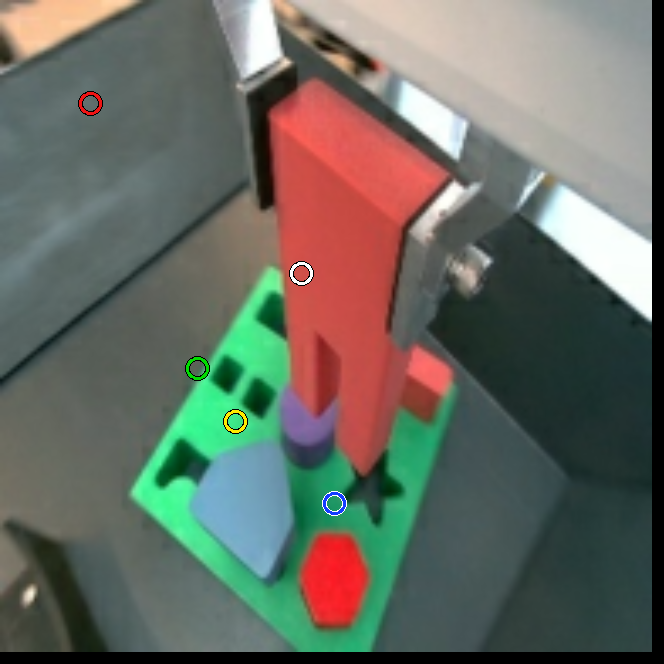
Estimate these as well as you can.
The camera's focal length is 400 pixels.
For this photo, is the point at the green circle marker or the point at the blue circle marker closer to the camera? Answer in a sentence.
The point at the blue circle marker is closer to the camera.

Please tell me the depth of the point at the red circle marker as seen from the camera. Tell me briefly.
About 0.48 metres from the camera.

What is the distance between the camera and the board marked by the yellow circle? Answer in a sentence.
It's about 0.39 metres away.

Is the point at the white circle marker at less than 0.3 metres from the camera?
yes

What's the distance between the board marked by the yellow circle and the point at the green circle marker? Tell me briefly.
Estimated: 0.10 metres.

